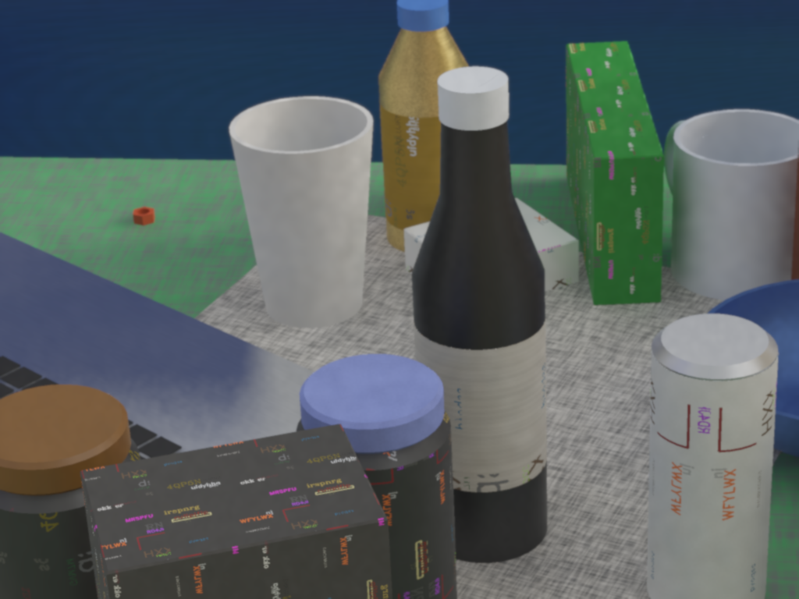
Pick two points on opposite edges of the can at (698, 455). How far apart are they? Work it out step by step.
True span ≈ 5.2 cm
Edges: (649, 455), (771, 457)
Span in pixels = √((771 − 649)² + (457 − 455)²) = 122 px
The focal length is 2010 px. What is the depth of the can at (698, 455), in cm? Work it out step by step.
Depth = focal length × true span / span in pixels = 2010 × 5.2 / 122 = 85.7 cm
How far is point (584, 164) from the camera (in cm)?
117.9
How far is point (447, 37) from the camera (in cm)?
118.1
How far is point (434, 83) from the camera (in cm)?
117.5
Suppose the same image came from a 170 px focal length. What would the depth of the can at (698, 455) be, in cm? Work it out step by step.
Depth = focal length × true span / span in pixels = 170 × 5.2 / 122 = 7.2 cm
